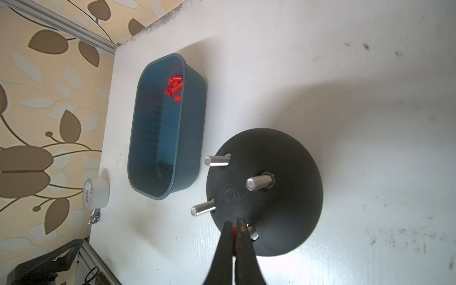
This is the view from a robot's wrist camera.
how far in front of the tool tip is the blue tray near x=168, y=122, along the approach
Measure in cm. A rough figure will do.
30 cm
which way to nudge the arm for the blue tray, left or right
Left
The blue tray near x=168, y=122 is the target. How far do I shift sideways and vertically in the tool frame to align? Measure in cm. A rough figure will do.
Left: 15 cm, down: 5 cm
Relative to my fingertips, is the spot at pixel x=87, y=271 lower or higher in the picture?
Lower
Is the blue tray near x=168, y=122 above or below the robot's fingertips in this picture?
Above
